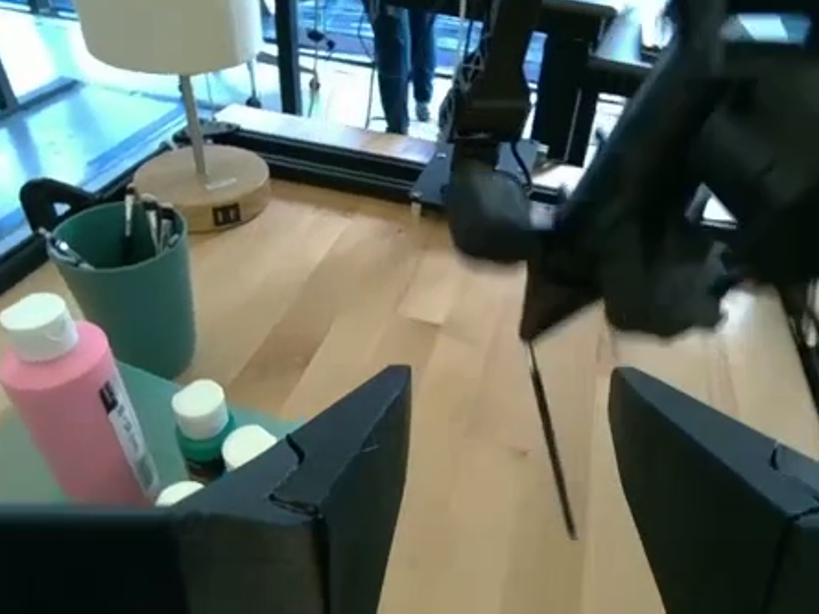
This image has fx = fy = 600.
1. Moving right, would the white cap seen at (x=35, y=319) be retreating from the gripper?
no
2. quick one: gripper goes right, does it move toward the taller pink bottle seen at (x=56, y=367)?
no
